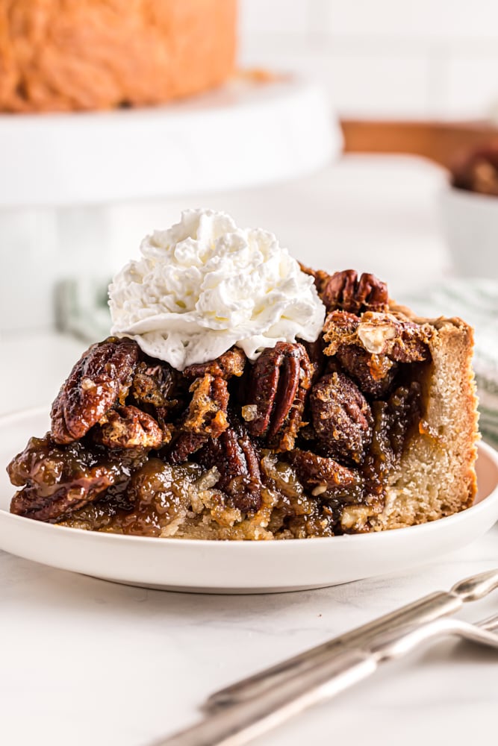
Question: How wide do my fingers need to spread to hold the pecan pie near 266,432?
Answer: about 0.065 meters

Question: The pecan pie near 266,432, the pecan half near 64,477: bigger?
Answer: the pecan pie

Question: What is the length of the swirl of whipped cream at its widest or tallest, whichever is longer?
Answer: about 0.051 meters

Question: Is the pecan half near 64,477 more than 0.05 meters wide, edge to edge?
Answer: no

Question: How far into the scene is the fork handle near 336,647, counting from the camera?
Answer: about 0.325 meters

